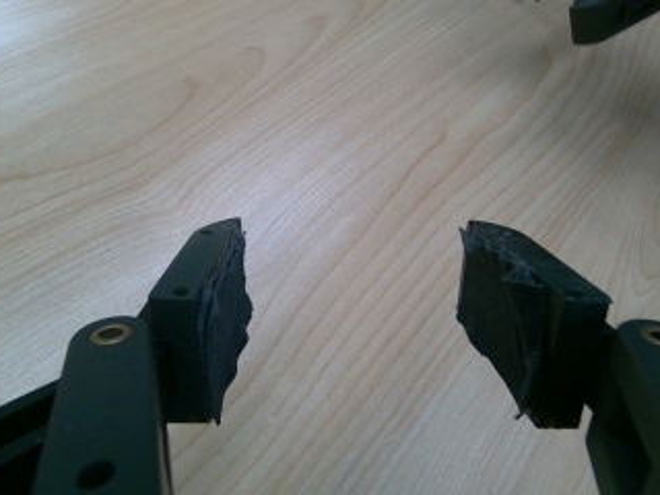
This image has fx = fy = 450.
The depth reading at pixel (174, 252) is 6 in.
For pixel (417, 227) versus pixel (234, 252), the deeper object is pixel (417, 227).
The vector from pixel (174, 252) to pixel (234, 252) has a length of 3 in.
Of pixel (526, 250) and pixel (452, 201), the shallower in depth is pixel (526, 250).
